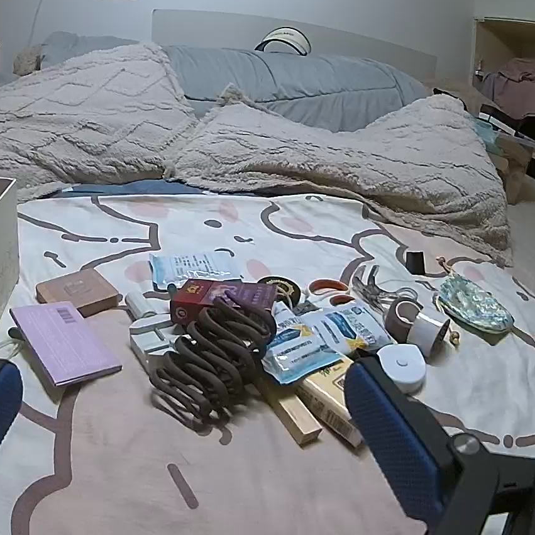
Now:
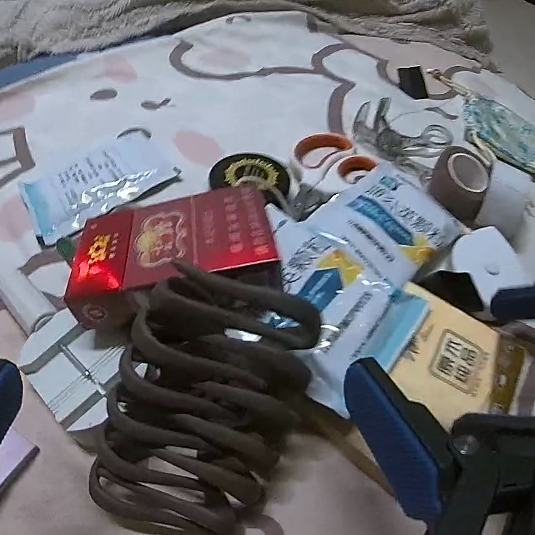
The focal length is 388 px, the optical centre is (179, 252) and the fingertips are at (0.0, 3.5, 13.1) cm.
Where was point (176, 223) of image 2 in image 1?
[232, 290]
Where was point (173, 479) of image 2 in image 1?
[185, 399]
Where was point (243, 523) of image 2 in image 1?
[213, 425]
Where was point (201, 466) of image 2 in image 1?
[201, 397]
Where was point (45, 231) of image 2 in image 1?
[159, 282]
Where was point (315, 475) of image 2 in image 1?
[257, 419]
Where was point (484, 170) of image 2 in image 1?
[416, 312]
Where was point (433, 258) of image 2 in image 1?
[364, 348]
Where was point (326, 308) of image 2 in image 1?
[287, 342]
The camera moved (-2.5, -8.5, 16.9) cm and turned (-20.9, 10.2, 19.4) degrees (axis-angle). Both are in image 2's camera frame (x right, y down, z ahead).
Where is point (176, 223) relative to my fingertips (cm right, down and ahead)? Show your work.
Same point in image 1: (232, 290)
Lens distortion: small
With the camera's turn undone = (232, 290) rotated by (20.9, -10.2, -19.4) degrees = (149, 140)
Parallax in y = 140 - 223 = -83 px
Pixels from centre = 140 - 252 = -112 px
Depth = (focal length * move down - pixels from centre * move ahead) / parallax = (388 * (-8.5) - (-112) * 16.9) / (-83) = (-3298 - (-1892.8)) / (-83) = -1405.2 / (-83) = 16.9 cm
Right of the camera = (x - centre x) * depth / focal length = (176 - 179) * 16.9 / 388 = -0.1 cm
Down from the camera = (y - centre y) * depth / focal length = (223 - 252) * 16.9 / 388 = -1.3 cm
From the fingertips = (right, down, depth) - fingertips = (-0.1, -1.3, 16.9) - (0.0, 3.5, 13.1) = (-0.1, -4.8, 3.8) cm
Would closing now pinch that exact spot? no
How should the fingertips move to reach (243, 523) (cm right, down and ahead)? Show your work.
Same point in image 1: (213, 425)
Lens distortion: too large to triangulate
Estimated depth ≈ 12.1 cm
Right of the camera ≈ 2.5 cm
Down from the camera ≈ 10.4 cm
From the fingertips = (right, down, depth) - fingertips = (2.5, 10.4, 12.1) - (0.0, 3.5, 13.1) = (2.5, 6.9, -1.0) cm
Would closing now pinch that exact spot? no
